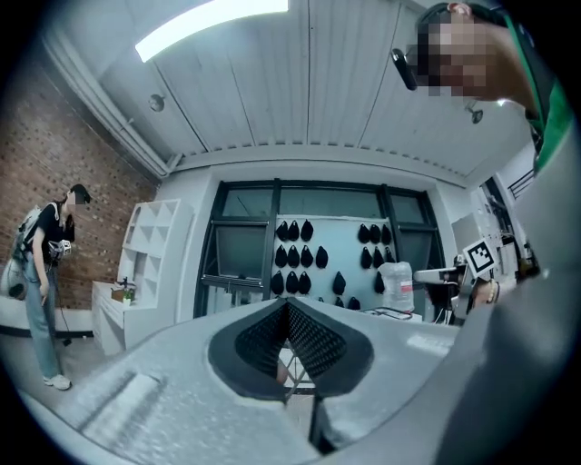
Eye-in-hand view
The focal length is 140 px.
**How far back from the lens is point 303,224?**
5.9 ft

**If I'm looking through this camera, how far away is point 168,237?**
3.8 ft

**Which is closer to where the photo was taken from, point 166,160 or point 361,290?**
point 361,290

